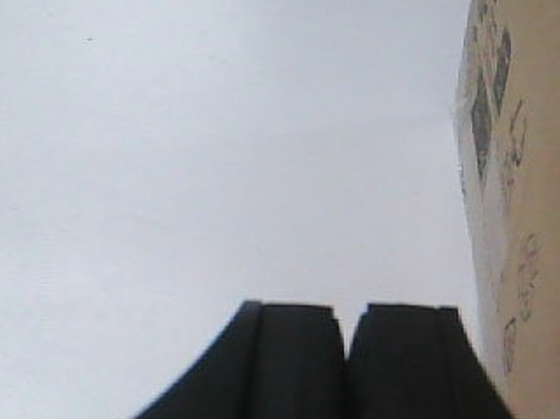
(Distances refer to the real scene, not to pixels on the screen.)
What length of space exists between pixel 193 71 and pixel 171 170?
0.088 meters

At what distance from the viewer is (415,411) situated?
0.088 meters

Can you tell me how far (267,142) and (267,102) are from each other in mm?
34

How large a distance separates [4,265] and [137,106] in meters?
0.120

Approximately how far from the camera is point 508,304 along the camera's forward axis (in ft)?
0.721

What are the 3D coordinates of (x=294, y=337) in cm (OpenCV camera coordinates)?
(0.2, 1.5, 10.1)

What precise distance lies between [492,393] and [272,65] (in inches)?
14.96

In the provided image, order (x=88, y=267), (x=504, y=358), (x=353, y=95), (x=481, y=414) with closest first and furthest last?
(x=481, y=414) < (x=504, y=358) < (x=88, y=267) < (x=353, y=95)

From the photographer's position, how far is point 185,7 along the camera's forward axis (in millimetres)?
508

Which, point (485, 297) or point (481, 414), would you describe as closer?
point (481, 414)

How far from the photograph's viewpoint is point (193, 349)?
0.999 ft

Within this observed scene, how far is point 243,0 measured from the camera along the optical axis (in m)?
0.517

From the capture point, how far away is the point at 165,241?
1.143ft

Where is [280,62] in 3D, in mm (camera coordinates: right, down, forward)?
(0, -78, 463)

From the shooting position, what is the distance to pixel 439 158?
0.397 meters

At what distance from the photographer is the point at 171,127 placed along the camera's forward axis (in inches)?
16.21

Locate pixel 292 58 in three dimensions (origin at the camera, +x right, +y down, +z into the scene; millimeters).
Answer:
(7, -81, 465)

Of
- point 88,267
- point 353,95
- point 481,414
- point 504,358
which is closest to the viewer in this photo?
point 481,414

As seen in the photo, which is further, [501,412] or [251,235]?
[251,235]

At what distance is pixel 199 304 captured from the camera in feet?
1.054

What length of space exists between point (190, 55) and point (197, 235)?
0.147 metres

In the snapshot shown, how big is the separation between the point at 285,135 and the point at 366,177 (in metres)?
0.047

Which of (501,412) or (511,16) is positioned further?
(511,16)
